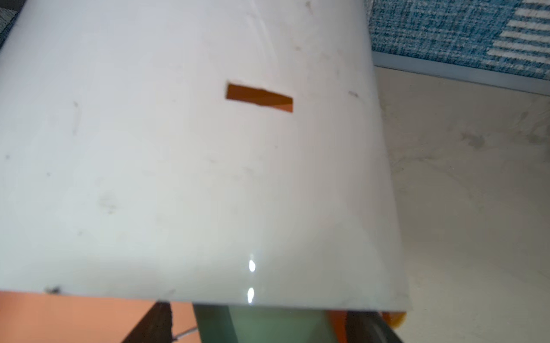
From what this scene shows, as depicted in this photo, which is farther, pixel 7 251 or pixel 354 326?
pixel 354 326

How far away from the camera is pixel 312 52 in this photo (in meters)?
0.114

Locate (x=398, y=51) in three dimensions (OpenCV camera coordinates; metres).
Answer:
(0.166, -0.153, 0.395)

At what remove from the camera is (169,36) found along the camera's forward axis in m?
0.098

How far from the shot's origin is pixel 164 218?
0.075 m

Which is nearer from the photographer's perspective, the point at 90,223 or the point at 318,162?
the point at 90,223

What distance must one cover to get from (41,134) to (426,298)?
31.5cm

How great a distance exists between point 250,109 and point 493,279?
303mm

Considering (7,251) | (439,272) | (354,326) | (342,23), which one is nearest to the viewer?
(7,251)

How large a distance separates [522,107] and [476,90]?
4.7 cm

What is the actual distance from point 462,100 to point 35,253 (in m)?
0.401

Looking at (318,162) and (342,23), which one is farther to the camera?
(342,23)

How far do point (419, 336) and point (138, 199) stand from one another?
290 mm

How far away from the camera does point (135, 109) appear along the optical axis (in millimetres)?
87

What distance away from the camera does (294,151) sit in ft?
0.308

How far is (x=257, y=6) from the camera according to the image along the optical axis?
11.0cm

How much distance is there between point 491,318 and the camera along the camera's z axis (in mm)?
274

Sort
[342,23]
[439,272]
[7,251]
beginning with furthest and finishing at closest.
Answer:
1. [439,272]
2. [342,23]
3. [7,251]

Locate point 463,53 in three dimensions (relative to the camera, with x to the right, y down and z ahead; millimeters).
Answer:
(235, -139, 368)

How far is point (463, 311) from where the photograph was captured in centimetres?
27.8

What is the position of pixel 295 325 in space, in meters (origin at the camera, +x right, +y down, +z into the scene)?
(0.007, 0.050, 0.105)

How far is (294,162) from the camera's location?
0.092 meters
